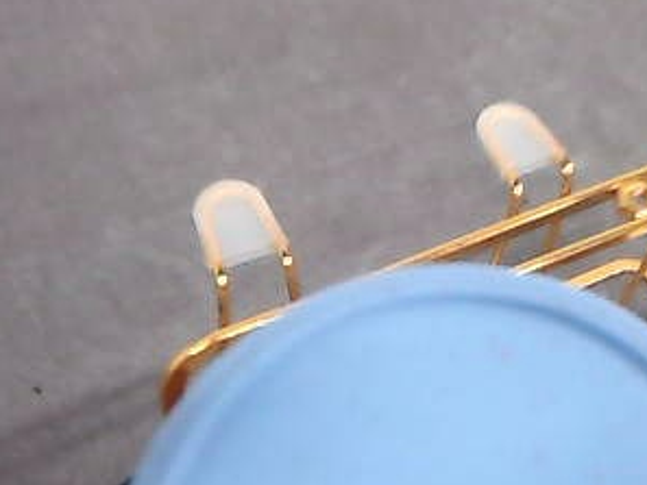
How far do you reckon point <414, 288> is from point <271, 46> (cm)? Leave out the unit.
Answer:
43.7
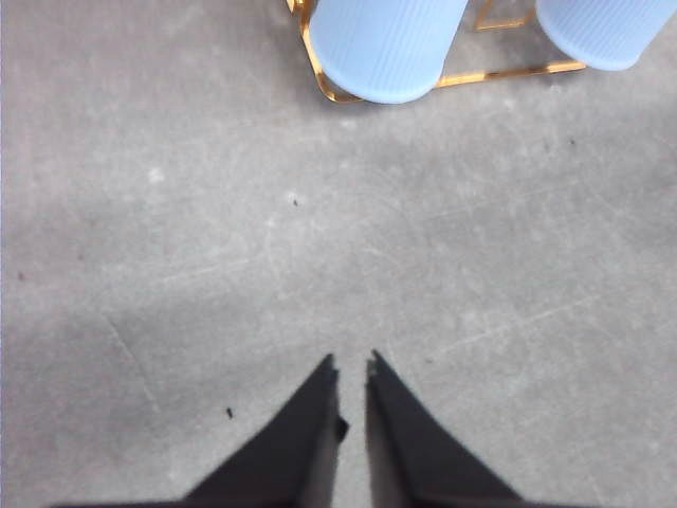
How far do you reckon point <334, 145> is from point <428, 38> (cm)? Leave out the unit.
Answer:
9.0
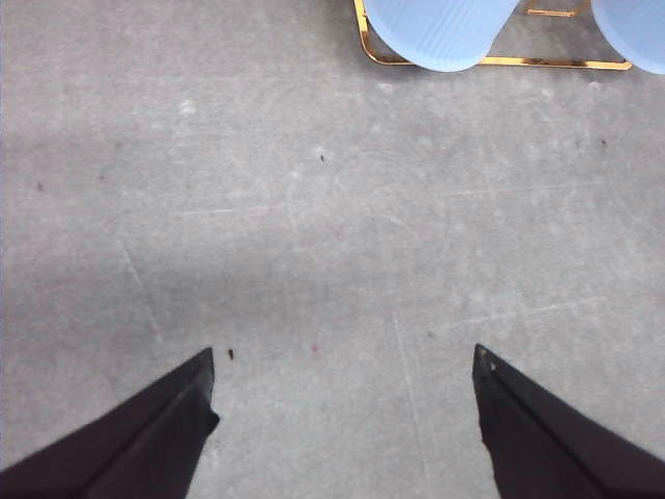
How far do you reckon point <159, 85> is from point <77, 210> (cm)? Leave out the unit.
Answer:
8.4
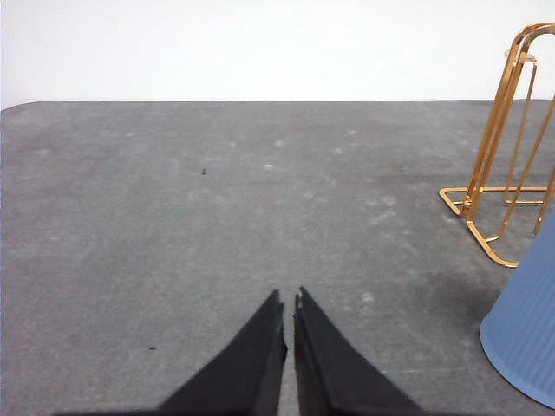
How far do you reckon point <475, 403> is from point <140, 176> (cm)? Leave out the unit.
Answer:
38.3
